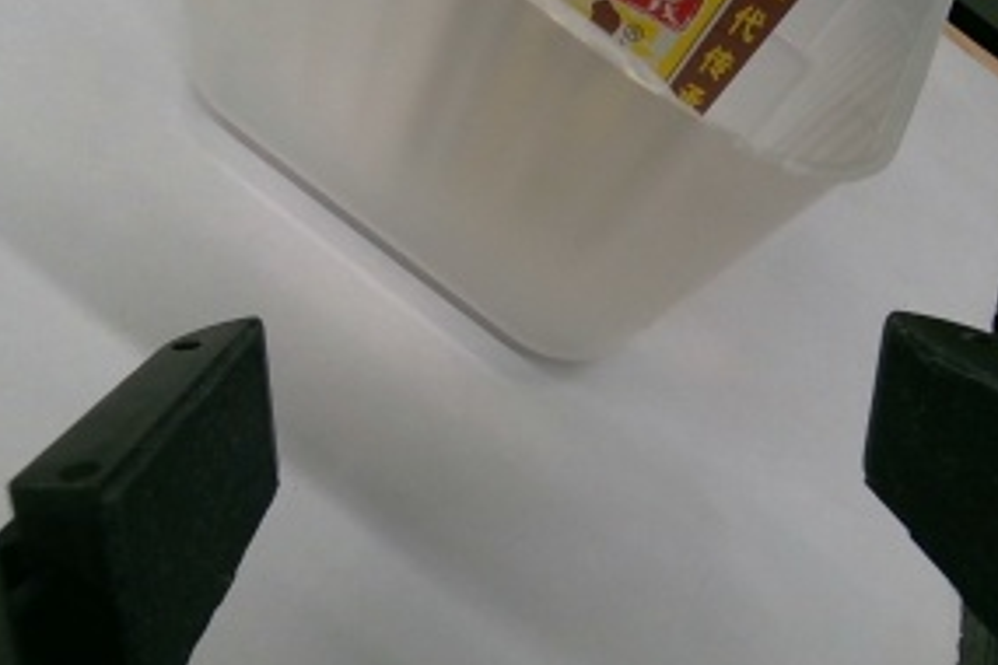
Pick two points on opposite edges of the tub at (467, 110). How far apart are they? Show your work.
True span ≈ 14.6 cm
Edge pixels: (225, 120), (905, 120)
Span in pixels = 905 - 225 = 680 px
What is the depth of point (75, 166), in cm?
17.1
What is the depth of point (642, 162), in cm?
12.1
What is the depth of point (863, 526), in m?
0.207
